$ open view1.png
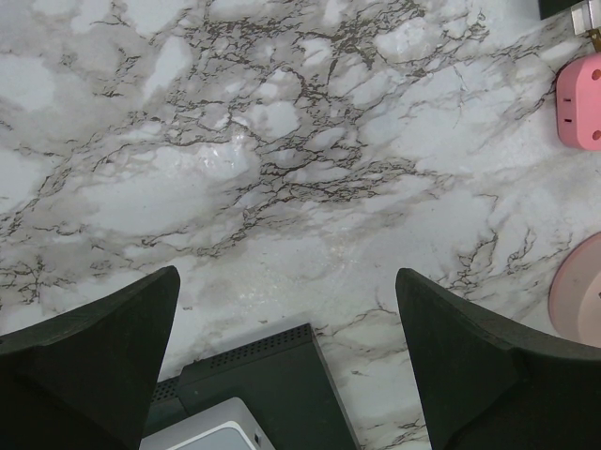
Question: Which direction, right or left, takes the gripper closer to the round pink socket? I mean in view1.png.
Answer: right

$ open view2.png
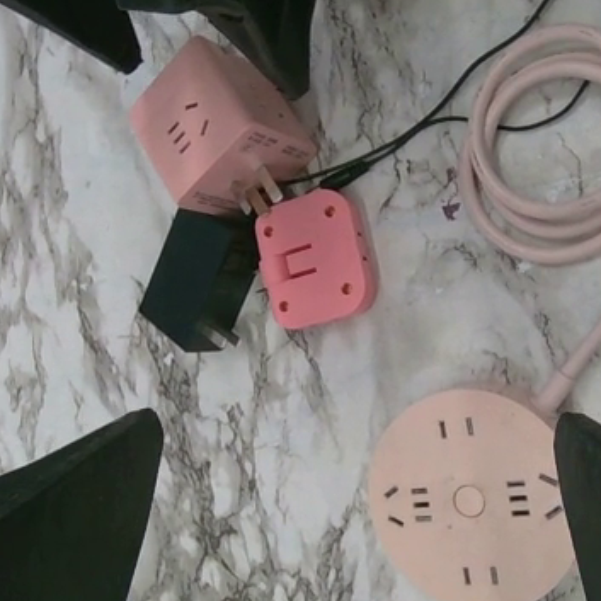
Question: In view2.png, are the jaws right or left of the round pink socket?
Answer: left

